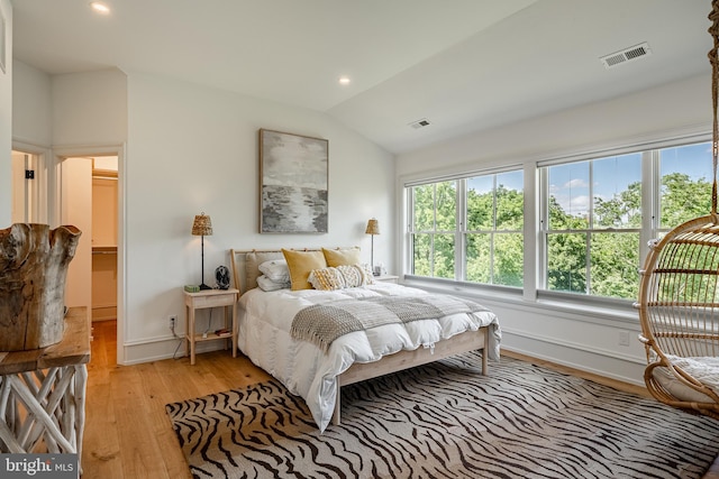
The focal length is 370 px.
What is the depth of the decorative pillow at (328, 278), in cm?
376.4
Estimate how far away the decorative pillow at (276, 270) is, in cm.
389.5
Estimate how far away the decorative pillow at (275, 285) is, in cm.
383.4
